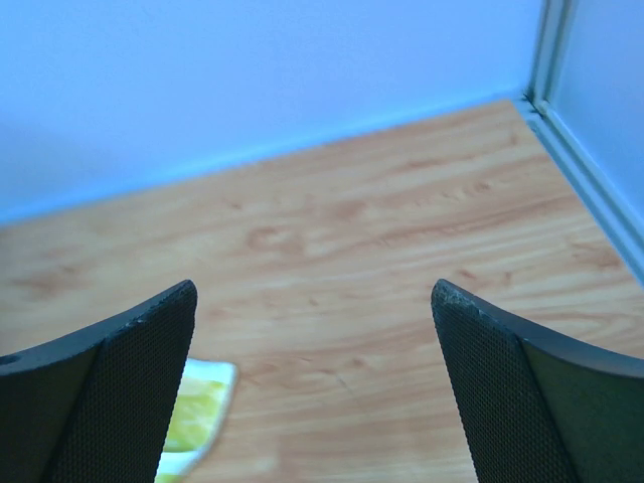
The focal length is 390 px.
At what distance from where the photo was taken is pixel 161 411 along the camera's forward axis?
117 mm

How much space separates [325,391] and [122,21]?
0.473m

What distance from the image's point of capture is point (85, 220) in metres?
0.606

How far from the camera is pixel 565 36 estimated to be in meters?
0.475

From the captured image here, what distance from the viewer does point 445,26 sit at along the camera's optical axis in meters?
0.488

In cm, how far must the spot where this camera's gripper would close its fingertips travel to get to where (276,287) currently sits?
29.6

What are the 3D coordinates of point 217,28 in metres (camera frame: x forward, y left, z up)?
(0.469, 0.121, 0.256)

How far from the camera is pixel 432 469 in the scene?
0.981 feet

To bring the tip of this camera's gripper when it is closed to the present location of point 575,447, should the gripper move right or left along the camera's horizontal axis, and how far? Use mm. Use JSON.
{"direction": "right", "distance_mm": 48}

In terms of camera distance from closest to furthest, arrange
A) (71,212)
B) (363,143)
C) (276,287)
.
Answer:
(276,287), (363,143), (71,212)

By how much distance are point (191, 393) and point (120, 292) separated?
0.194 m

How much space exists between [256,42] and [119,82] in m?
0.190

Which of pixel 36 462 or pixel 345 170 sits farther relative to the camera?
pixel 345 170

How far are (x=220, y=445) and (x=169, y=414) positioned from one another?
0.862ft

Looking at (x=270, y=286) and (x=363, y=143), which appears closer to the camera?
(x=270, y=286)

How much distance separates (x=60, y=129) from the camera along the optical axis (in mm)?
556

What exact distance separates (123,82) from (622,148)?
0.604 meters

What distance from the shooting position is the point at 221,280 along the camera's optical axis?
46.5cm

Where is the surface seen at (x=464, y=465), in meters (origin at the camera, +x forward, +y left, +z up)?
(0.295, -0.113, -0.173)

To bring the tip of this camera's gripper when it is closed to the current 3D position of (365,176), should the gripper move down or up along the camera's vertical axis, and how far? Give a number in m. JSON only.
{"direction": "up", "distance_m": 0.103}

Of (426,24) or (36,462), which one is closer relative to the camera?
(36,462)

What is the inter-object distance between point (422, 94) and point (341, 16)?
161mm

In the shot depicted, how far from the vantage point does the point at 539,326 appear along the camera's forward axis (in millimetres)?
100

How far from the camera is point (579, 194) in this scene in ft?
1.442

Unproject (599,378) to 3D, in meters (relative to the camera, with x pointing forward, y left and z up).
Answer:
(0.064, -0.047, -0.023)

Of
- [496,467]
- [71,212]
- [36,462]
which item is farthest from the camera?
[71,212]

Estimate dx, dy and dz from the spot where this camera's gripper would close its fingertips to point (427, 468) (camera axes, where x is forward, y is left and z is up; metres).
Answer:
(0.151, -0.086, -0.158)
